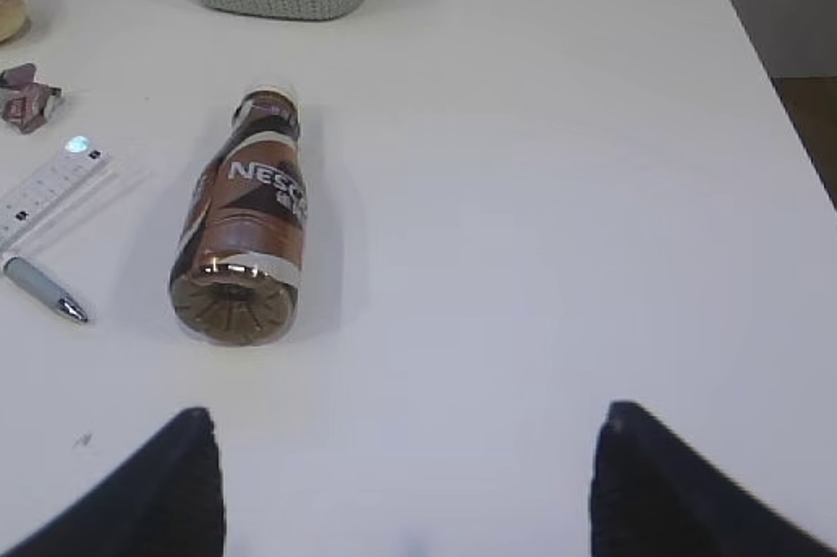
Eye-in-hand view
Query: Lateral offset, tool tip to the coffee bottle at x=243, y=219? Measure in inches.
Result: Left by 2.7 in.
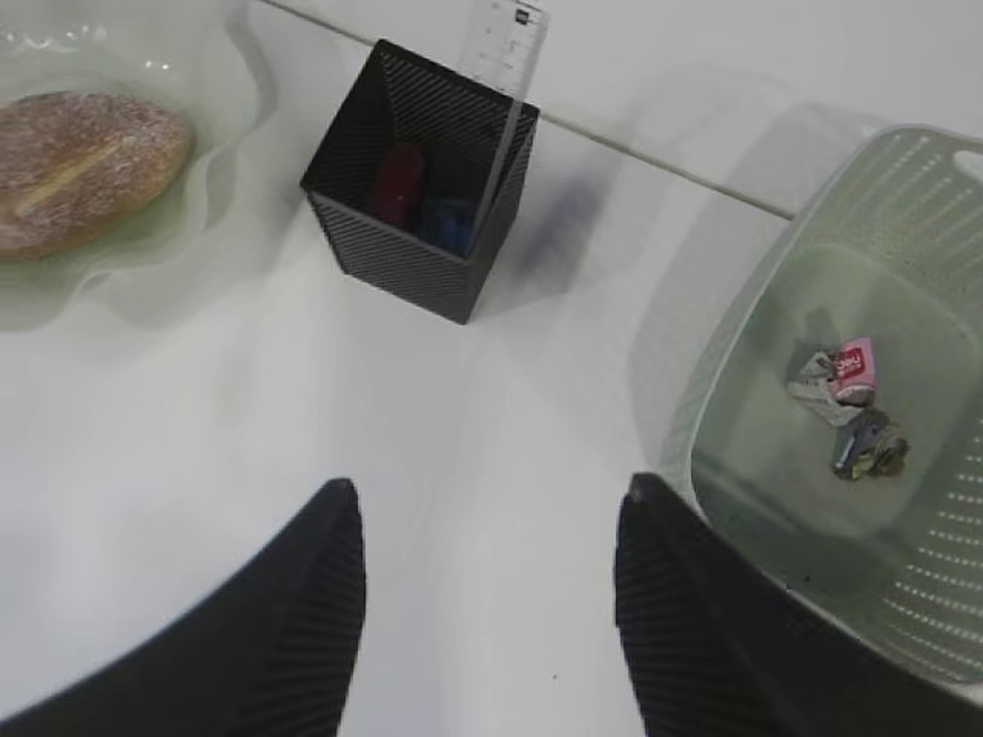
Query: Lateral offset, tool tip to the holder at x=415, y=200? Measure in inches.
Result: Left by 1.2 in.
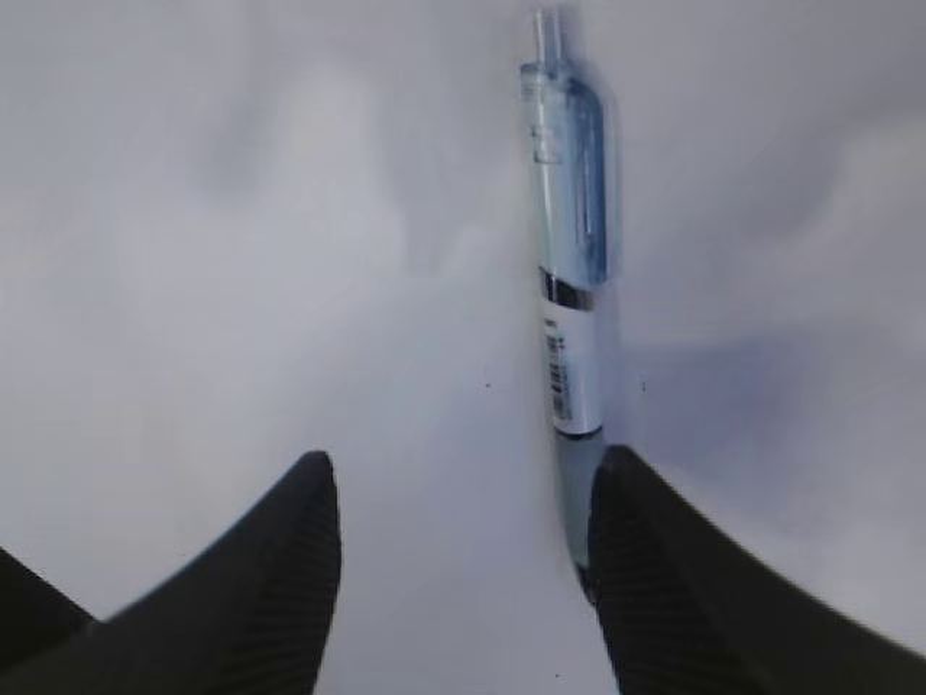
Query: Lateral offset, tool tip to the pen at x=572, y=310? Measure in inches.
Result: Right by 1.0 in.
